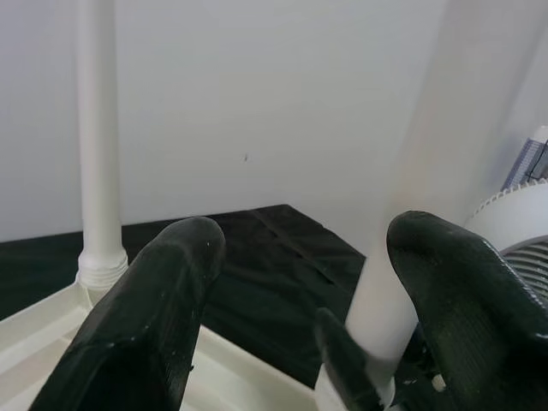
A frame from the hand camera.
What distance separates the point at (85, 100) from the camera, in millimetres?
Roughly 297 millimetres from the viewpoint.

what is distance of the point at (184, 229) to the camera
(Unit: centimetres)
The depth is 8.5 centimetres.

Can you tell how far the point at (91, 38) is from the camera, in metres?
It's about 0.279 metres away.

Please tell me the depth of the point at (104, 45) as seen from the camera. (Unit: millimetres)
About 285 millimetres from the camera.

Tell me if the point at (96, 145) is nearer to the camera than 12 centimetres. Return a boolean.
false

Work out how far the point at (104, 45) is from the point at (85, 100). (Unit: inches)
Just about 1.9 inches.

